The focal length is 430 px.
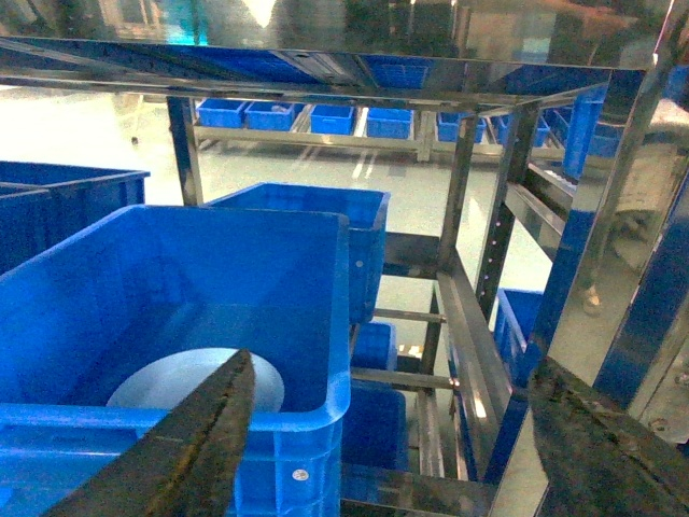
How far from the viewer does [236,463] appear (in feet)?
0.30

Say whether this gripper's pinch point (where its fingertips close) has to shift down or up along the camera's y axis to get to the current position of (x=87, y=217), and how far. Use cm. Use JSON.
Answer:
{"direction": "up", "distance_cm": 13.5}

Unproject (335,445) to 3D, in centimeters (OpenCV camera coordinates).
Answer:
(-1.0, 10.8, 26.2)

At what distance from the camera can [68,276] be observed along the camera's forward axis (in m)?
0.48

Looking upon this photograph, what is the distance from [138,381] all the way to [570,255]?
0.46m

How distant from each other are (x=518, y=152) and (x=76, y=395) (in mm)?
895

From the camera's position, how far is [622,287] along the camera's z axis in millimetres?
253

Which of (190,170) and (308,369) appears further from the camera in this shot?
(190,170)

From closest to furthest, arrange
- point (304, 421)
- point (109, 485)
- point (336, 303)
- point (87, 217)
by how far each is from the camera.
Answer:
point (109, 485)
point (304, 421)
point (336, 303)
point (87, 217)

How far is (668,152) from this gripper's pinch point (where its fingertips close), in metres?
0.20

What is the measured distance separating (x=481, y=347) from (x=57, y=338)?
542mm

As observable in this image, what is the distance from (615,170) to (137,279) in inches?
24.71

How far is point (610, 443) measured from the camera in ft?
0.24

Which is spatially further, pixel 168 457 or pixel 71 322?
pixel 71 322

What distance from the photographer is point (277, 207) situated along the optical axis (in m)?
1.12

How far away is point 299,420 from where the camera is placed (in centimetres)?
24.5

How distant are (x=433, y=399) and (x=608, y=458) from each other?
1116mm

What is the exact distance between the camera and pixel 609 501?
0.240 ft

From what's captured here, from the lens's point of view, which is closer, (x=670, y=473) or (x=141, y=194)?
(x=670, y=473)

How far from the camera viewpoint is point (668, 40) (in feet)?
0.59

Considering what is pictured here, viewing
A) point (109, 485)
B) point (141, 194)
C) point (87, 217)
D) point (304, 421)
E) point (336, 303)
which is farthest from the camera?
point (141, 194)

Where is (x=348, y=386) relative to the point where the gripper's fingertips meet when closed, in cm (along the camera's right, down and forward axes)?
(-1.1, 5.5, 18.1)

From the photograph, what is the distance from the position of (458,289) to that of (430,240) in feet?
0.81

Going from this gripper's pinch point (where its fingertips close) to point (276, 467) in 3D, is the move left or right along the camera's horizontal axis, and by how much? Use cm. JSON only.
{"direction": "left", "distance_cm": 5.5}

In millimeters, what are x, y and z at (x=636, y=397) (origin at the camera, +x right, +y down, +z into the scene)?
(202, 93, 305)

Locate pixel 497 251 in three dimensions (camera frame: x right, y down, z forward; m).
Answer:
(0.354, -0.039, 1.045)

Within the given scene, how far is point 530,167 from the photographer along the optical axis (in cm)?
92.6
